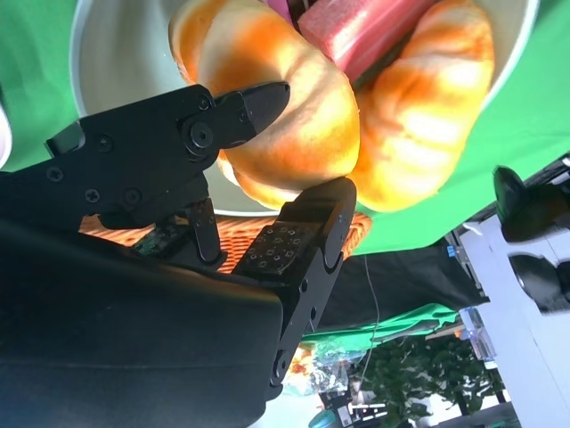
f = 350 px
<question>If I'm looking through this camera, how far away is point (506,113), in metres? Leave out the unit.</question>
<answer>0.353</answer>
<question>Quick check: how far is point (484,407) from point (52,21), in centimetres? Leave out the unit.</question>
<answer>508.0</answer>
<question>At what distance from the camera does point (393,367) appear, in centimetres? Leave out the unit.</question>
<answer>374.4</answer>
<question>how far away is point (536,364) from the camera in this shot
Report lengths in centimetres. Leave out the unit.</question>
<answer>200.2</answer>
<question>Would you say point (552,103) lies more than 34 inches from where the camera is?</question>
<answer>no</answer>
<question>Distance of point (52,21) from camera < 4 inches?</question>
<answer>no</answer>
